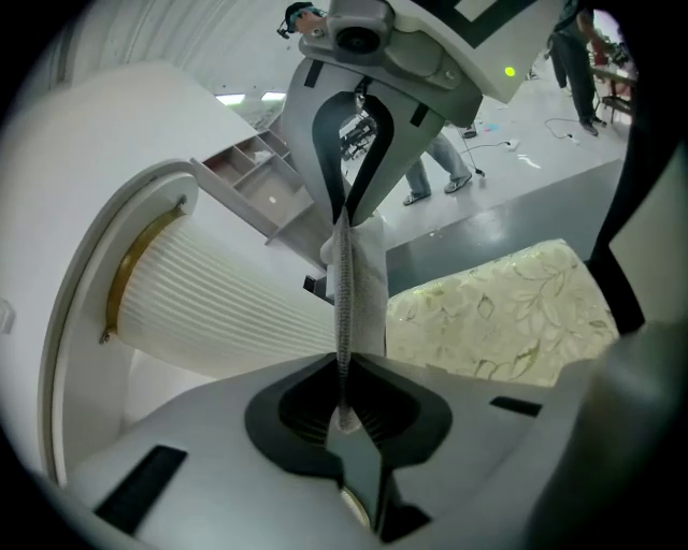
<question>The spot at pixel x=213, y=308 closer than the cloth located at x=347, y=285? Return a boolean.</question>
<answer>False</answer>
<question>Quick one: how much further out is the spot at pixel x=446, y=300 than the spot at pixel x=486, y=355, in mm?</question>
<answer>By about 52 mm.</answer>
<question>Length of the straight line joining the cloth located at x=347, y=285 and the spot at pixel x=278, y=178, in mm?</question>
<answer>Approximately 1453 mm.</answer>
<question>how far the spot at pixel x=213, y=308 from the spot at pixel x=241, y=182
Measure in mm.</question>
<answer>Around 975 mm, point to point.</answer>
